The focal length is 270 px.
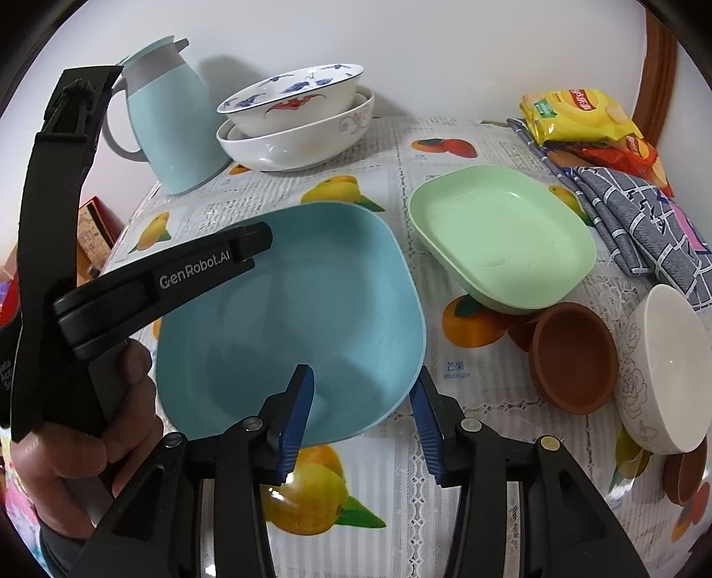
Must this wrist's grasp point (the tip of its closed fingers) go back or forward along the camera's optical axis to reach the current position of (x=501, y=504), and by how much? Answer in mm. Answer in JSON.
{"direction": "back", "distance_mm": 85}

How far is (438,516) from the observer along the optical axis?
0.116m

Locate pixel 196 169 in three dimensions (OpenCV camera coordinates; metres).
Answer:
(-0.231, -0.187, 0.299)

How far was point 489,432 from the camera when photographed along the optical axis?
0.070 meters

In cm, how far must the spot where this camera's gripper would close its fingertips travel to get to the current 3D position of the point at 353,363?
1.3

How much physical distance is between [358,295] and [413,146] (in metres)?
0.244

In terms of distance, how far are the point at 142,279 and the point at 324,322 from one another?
0.346 feet

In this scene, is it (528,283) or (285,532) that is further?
(528,283)

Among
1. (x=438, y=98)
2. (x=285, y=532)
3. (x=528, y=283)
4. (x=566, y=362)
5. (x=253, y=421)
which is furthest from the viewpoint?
(x=438, y=98)

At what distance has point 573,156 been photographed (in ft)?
0.857

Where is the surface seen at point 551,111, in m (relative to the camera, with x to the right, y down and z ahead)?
(0.254, -0.257, 0.232)

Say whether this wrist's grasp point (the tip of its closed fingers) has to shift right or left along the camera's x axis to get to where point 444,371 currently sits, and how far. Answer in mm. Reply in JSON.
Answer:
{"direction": "right", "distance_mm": 50}

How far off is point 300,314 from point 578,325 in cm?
18.2

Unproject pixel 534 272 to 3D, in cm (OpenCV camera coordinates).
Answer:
(13.8, -2.5, 18.8)

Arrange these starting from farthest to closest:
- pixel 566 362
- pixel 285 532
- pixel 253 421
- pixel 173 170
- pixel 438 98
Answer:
pixel 438 98, pixel 173 170, pixel 566 362, pixel 285 532, pixel 253 421

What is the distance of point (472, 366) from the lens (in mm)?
160

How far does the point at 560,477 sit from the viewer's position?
4.9cm

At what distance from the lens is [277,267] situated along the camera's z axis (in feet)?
0.551

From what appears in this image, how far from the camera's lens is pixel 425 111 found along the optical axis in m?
0.356

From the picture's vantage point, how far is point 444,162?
0.269 m

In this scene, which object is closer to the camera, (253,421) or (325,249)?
(253,421)

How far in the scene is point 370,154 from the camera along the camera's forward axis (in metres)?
0.293

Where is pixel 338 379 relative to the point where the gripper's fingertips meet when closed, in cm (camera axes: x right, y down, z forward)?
(-1.3, 0.3, 1.0)

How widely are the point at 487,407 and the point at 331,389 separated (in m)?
0.093

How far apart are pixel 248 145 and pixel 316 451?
0.881 feet

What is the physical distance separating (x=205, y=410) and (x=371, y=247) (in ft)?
0.454
